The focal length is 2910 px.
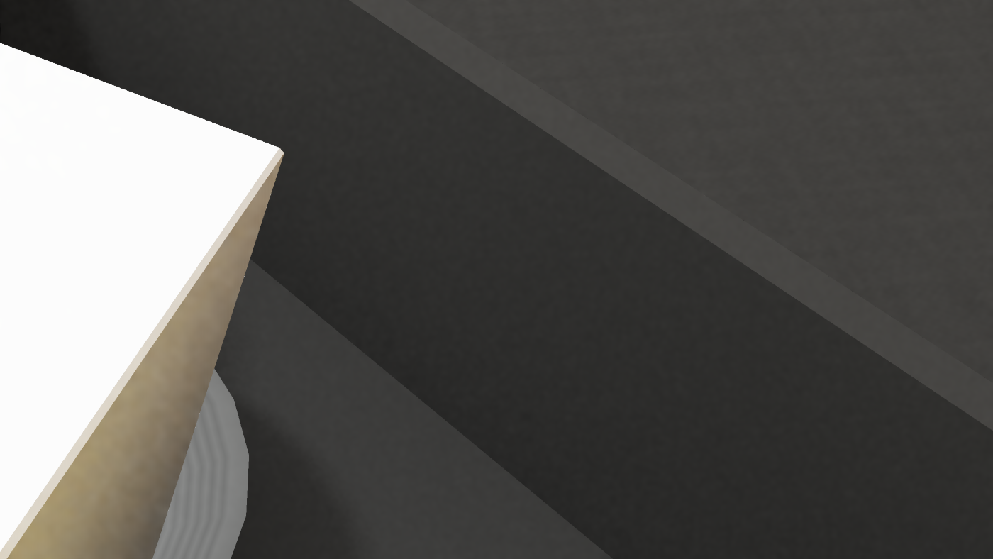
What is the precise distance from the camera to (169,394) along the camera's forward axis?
388 mm

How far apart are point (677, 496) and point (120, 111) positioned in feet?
0.399

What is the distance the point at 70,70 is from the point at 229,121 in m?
0.162

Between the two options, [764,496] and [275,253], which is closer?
[764,496]

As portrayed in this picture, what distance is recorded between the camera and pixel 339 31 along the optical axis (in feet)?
1.735

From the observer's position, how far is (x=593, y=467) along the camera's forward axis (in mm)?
495

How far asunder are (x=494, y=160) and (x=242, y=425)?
7.6 centimetres

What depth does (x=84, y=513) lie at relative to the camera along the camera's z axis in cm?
34.7

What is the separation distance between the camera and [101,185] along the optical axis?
15.15 inches

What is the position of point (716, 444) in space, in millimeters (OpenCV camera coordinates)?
(35, 26, 462)

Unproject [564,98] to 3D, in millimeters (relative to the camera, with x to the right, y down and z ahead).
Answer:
(16, -41, 659)

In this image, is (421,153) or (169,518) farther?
(421,153)

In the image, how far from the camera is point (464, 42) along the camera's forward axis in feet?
1.667

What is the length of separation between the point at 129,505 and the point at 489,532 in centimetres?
12.6

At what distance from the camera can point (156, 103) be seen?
41.5cm

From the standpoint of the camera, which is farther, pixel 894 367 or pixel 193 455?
pixel 193 455

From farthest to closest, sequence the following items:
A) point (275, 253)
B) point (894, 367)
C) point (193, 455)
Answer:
point (275, 253), point (193, 455), point (894, 367)

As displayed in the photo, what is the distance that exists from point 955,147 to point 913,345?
226mm

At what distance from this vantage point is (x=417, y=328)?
53.5cm

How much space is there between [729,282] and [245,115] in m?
0.154

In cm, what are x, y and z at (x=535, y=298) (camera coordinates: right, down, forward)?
(0.7, 0.3, 49.6)

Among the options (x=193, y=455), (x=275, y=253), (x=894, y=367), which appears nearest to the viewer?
(x=894, y=367)

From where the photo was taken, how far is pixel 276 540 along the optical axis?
1.644 feet
